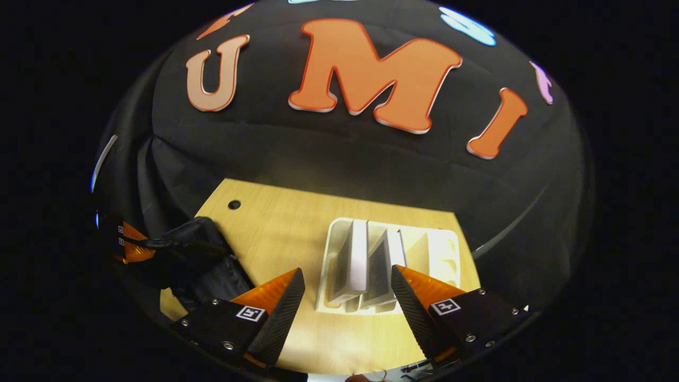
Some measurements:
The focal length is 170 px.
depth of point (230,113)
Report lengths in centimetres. 37.7 centimetres
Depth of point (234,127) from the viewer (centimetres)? 42.3 centimetres
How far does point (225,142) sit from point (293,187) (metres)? 0.335 metres
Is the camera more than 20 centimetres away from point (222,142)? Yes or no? Yes
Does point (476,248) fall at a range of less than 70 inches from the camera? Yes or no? Yes
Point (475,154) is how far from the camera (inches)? 15.9 inches
